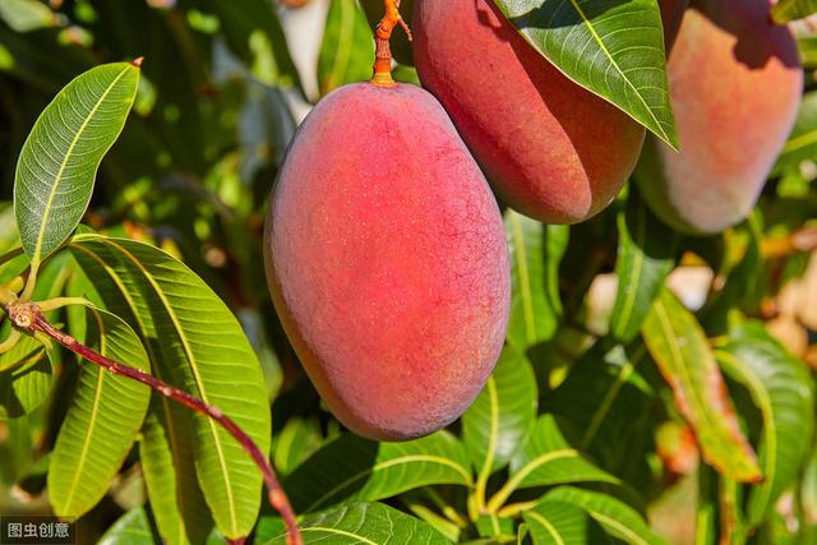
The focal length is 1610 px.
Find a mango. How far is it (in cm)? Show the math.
Location: (387, 262)
Opposite edges: (361, 83), (412, 435)
Size in the image = √((412 - 361)² + (435 - 83)²) = 356 px
Physical size ≈ 11.9 cm
Depth = focal length · physical size / size in the image = 1610 · 11.9 / 356 = 53.8 cm
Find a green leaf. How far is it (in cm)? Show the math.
Location: (190, 363)
Opposite edges: (127, 240), (257, 513)
Size in the image = √((257 - 127)² + (513 - 240)²) = 302 px
Physical size ≈ 11.2 cm
Depth = focal length · physical size / size in the image = 1610 · 11.2 / 302 = 59.7 cm
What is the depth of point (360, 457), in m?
0.662
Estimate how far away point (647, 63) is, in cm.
54.7
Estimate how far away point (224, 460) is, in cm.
59.4
